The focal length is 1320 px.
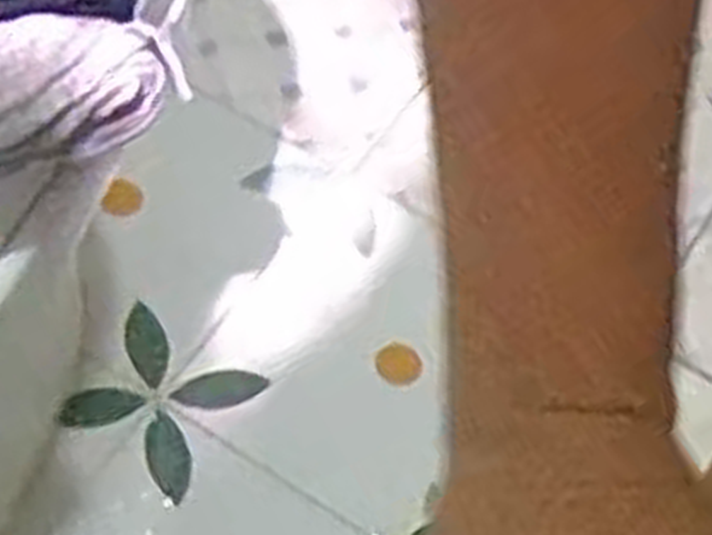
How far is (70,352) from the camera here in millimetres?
1085

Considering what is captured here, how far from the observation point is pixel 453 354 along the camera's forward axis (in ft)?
1.182

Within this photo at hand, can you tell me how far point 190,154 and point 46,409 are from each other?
0.966 ft

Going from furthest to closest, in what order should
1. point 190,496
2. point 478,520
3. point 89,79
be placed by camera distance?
point 190,496
point 89,79
point 478,520

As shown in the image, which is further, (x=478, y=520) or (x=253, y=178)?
(x=253, y=178)

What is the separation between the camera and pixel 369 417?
3.642 ft

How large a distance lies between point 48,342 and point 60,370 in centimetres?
2.5

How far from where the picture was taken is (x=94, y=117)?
65.8cm

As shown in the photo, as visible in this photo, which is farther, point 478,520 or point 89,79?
point 89,79

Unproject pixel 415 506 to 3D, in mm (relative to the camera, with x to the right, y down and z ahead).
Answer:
(48, 193, 1069)

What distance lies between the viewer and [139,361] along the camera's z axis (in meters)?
1.113

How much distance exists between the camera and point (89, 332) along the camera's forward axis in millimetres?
1102

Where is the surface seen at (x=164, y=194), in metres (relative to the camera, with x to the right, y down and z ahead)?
(-0.176, -0.068, 1.205)

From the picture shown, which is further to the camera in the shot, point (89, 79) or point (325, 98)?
point (325, 98)

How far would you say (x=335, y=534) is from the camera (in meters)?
1.050

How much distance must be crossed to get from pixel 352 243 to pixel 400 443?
20.2 centimetres

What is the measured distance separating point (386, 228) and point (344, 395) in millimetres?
182

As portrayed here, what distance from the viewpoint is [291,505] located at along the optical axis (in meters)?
1.061

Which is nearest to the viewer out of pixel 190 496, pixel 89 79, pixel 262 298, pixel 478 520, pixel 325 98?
pixel 478 520

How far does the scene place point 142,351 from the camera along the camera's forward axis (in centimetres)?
111.6

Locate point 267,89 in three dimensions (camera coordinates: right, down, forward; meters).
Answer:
(-0.089, -0.175, 1.317)

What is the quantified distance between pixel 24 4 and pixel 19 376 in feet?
1.494

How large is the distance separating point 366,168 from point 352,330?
183mm
